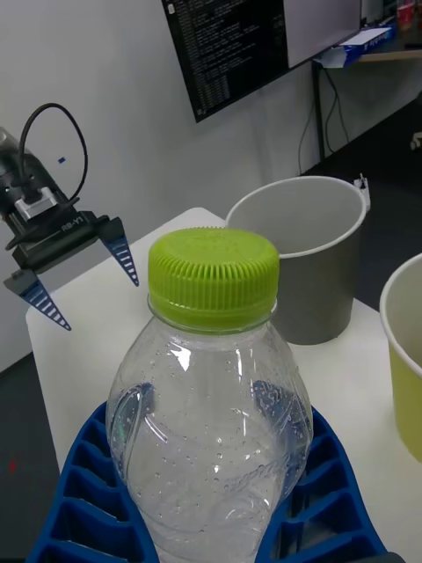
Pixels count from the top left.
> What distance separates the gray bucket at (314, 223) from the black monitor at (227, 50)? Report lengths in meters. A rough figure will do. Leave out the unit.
1.24
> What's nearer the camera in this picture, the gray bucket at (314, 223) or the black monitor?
gray bucket
